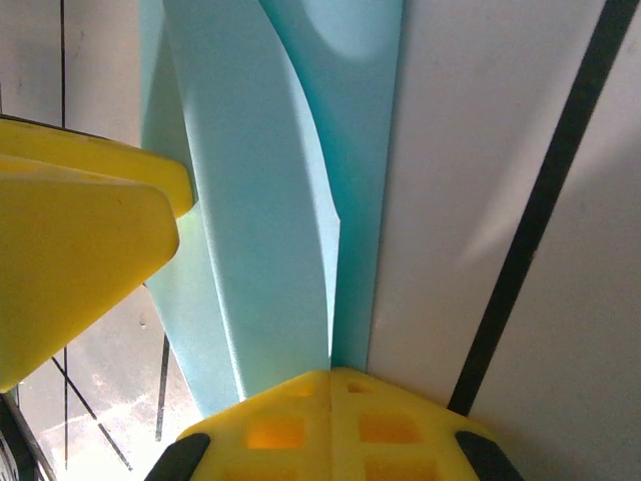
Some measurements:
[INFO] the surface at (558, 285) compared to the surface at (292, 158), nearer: The surface at (558, 285).
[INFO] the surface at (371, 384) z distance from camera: 8.1 cm.
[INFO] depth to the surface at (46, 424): 27.1 cm.
